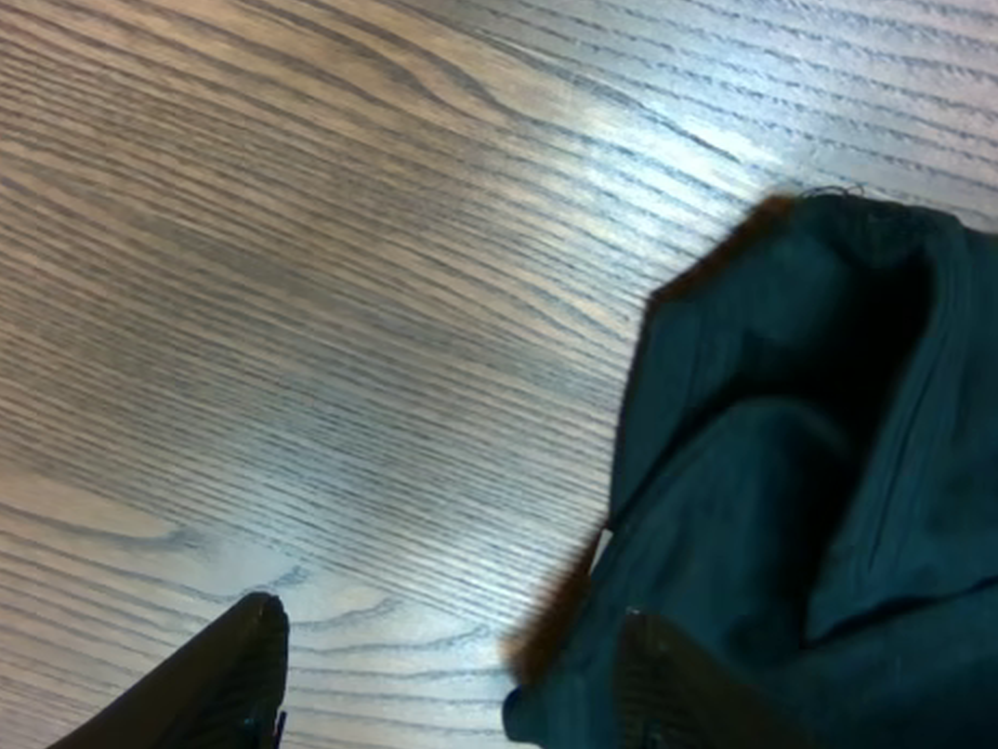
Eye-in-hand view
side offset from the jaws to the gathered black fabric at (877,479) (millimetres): right by 115
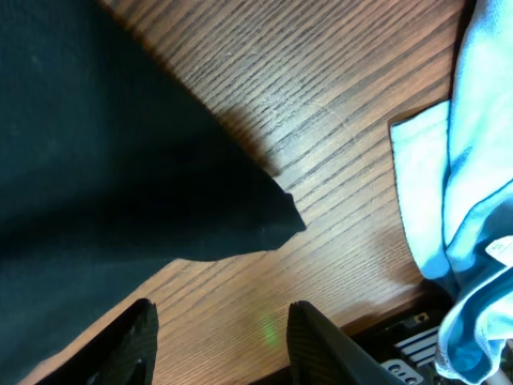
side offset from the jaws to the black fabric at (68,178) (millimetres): left by 63
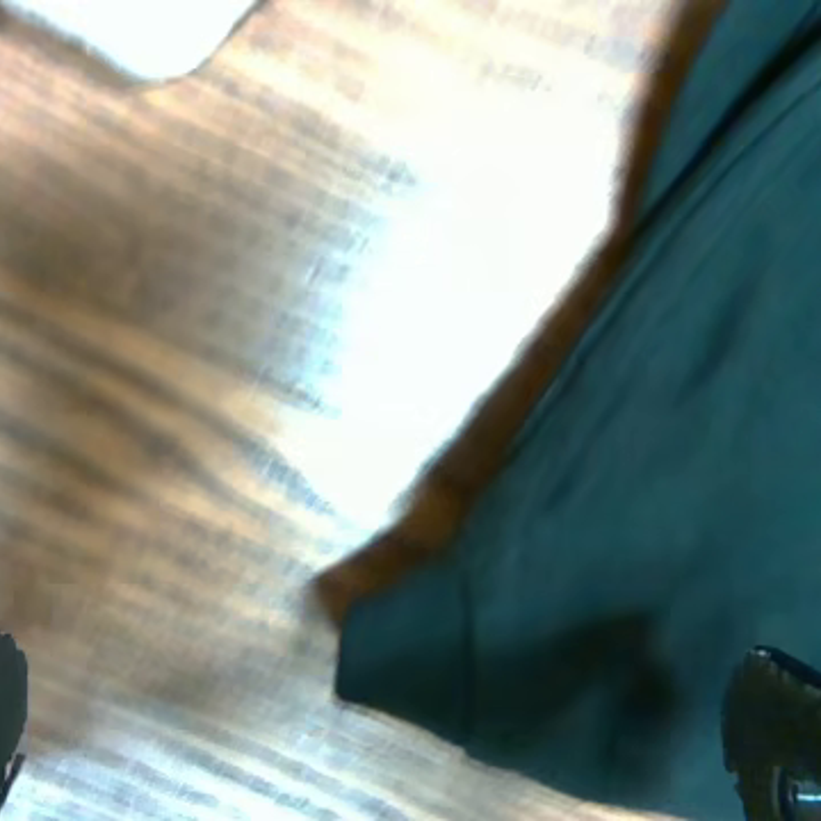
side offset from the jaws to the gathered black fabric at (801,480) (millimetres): right by 73
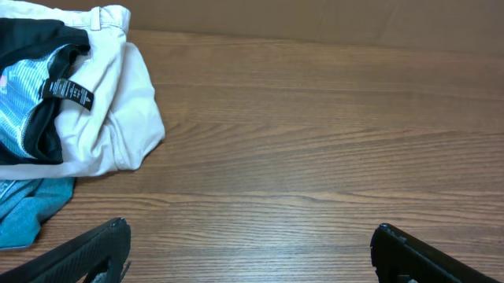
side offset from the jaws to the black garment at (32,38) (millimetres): left by 266
